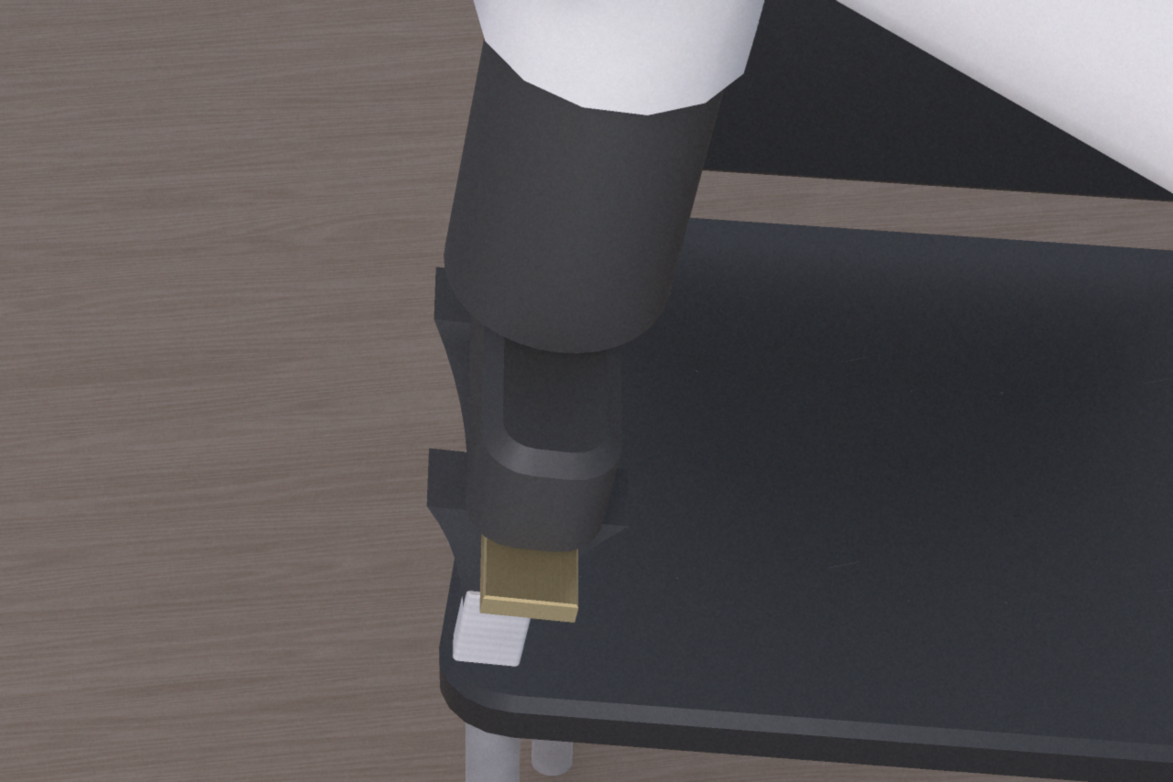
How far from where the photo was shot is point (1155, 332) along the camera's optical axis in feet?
6.04

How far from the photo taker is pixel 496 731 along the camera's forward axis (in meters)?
1.62

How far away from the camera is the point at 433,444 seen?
2.46m

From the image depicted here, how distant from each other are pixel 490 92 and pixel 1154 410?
3.927ft

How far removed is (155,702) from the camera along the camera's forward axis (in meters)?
2.24

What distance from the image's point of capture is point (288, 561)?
2.35 m

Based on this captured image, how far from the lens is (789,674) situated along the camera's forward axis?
1622mm

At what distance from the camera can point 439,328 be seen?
73.3 centimetres

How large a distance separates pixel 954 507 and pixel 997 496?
2.6cm

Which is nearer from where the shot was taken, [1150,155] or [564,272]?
[1150,155]

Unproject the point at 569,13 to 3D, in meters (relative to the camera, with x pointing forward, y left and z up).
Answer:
(0.604, 0.003, 0.071)

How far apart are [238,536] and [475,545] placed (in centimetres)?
167.6

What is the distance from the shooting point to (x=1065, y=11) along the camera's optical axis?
1.556 ft

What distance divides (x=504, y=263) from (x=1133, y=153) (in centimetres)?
20.9

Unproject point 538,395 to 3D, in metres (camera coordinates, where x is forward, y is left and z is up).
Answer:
(0.670, 0.010, -0.001)

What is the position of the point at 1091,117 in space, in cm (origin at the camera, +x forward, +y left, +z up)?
(48.0, -7.5, 4.1)

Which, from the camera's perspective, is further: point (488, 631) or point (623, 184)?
point (488, 631)

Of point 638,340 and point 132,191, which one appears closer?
point 638,340

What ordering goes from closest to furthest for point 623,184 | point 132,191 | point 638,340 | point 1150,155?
1. point 1150,155
2. point 623,184
3. point 638,340
4. point 132,191

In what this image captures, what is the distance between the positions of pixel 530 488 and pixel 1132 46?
0.753 ft

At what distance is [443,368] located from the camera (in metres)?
2.53

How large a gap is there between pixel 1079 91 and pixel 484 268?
0.21 metres

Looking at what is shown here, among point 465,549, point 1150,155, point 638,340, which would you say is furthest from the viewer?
point 638,340
